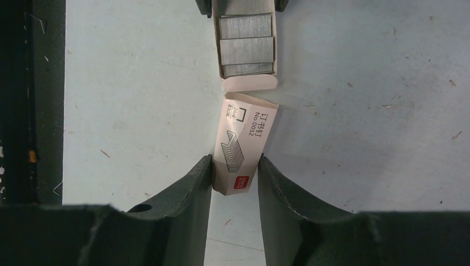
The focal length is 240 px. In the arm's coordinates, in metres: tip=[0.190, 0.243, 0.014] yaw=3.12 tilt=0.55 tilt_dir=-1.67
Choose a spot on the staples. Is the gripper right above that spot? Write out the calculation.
Staples: pixel (246, 41)
Going straight down, the gripper lands at: (234, 160)
Error right in the image ≈ 0.007 m
Error up in the image ≈ 0.069 m
Image right, in the arm's axes = (cos(yaw), sin(yaw)) = (cos(3.12), sin(3.12)) = (-1.000, 0.022)
Image up, in the arm's axes = (-sin(yaw), cos(yaw)) = (-0.022, -1.000)
Move = error right × image right + error up × image up = 0.007 × (-1.000, 0.022) + 0.069 × (-0.022, -1.000) = (-0.009, -0.069) m
Target = tip + move = (0.190, 0.243) + (-0.009, -0.069) = (0.181, 0.174) m
Distance to move = √((-0.009)² + (-0.069)²) = 0.070 m
Lined up (within 0.02 m)? 0.070 ≥ 0.02, so no
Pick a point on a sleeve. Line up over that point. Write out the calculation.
Sleeve: pixel (241, 147)
Going straight down, the gripper lands at: (234, 160)
Error right in the image ≈ 0.003 m
Error up in the image ≈ 0.016 m
Image right, in the arm's axes = (cos(yaw), sin(yaw)) = (cos(3.12), sin(3.12)) = (-1.000, 0.022)
Image up, in the arm's axes = (-sin(yaw), cos(yaw)) = (-0.022, -1.000)
Move = error right × image right + error up × image up = 0.003 × (-1.000, 0.022) + 0.016 × (-0.022, -1.000) = (-0.003, -0.016) m
Target = tip + move = (0.190, 0.243) + (-0.003, -0.016) = (0.187, 0.227) m
Distance to move = √((-0.003)² + (-0.016)²) = 0.016 m
Lined up before the move (within 0.02 m)? 0.016 < 0.02, so yes
